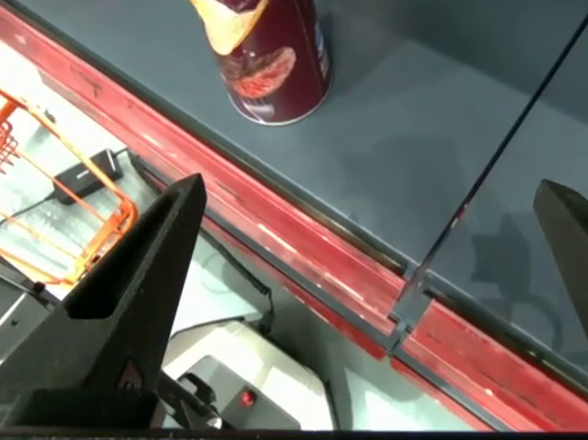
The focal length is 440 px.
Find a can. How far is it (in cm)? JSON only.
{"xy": [253, 0], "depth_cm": 17.9}
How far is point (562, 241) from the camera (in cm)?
10.7
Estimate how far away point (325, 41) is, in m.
0.302
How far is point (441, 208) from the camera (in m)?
0.250
